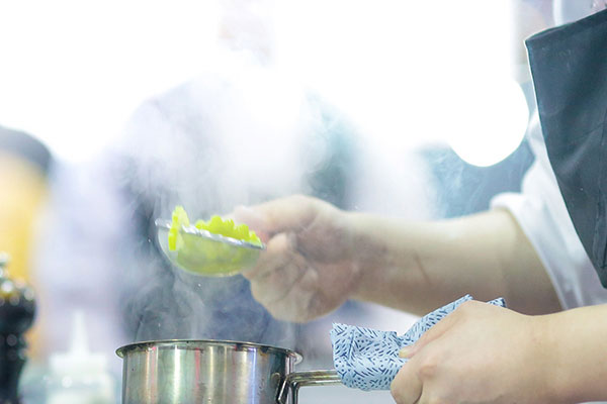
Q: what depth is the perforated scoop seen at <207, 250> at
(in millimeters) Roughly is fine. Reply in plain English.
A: The perforated scoop seen at <207, 250> sits 1164 millimeters from the camera.
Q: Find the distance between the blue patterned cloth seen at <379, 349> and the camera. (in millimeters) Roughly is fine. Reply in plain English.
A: Along the camera's viewing axis, the blue patterned cloth seen at <379, 349> is 893 millimeters out.
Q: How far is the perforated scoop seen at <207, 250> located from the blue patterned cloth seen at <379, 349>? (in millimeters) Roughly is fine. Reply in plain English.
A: Straight-line distance, the perforated scoop seen at <207, 250> to the blue patterned cloth seen at <379, 349>: 325 millimeters.
